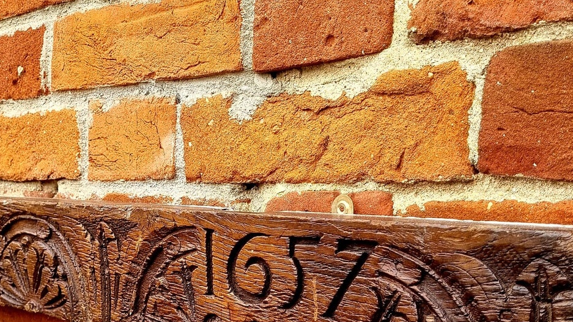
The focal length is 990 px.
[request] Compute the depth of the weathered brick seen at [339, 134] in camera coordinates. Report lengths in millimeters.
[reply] About 687 millimeters.
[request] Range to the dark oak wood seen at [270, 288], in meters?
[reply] About 0.651 meters.
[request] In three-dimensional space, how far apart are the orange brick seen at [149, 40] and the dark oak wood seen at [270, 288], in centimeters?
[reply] About 25.8 centimeters.
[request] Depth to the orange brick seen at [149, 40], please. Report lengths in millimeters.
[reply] About 792 millimeters.
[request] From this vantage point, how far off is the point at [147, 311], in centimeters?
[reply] About 73.8 centimeters.
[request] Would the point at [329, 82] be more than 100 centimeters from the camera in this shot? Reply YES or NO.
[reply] NO.
